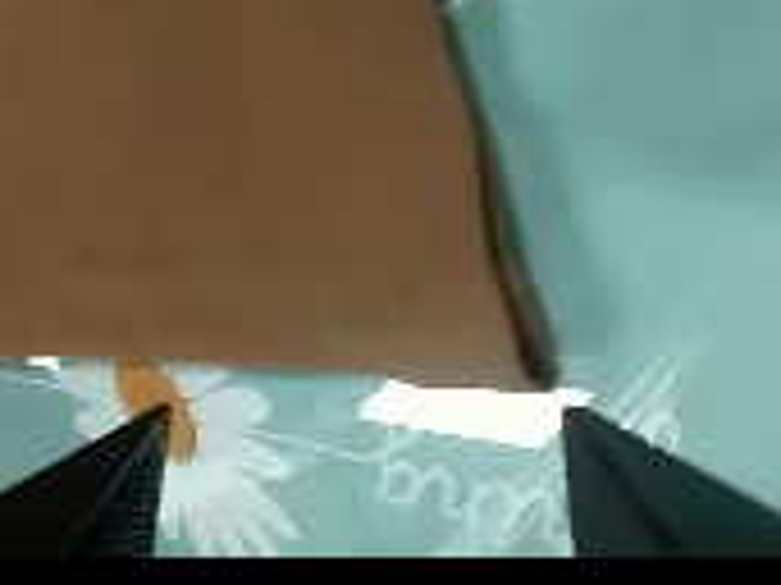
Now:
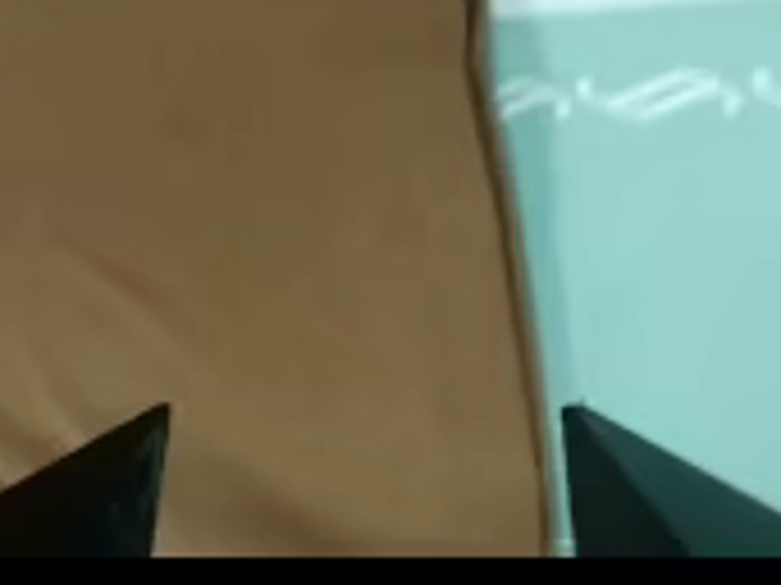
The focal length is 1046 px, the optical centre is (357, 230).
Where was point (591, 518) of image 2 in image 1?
on the gripper
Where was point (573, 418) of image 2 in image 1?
on the gripper
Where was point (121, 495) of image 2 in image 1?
on the gripper
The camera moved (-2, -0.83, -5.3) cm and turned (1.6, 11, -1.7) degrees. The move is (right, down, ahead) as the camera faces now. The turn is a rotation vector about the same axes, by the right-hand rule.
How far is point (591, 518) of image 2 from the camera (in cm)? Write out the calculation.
In image 1: it moves with the camera, so can't triangulate
Depth: about 17.9 cm
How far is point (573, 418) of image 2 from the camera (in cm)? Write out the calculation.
In image 1: it moves with the camera, so can't triangulate
Depth: about 19.1 cm
